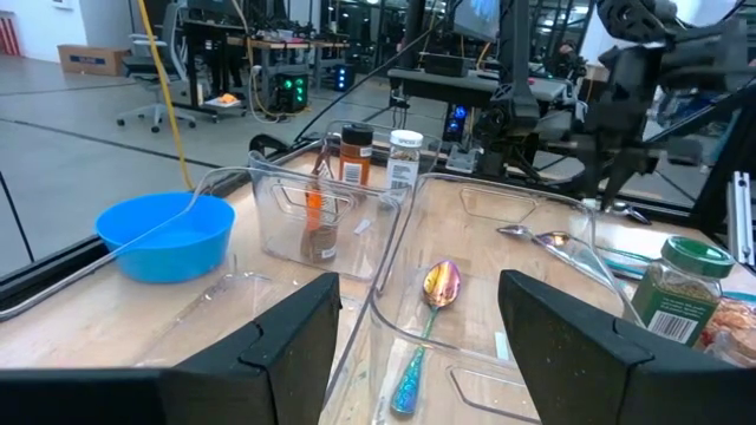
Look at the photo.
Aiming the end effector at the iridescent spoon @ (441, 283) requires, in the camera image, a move down.
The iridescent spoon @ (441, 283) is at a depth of 39.3 cm.
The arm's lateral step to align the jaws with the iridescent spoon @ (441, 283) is 5.0 cm to the right.
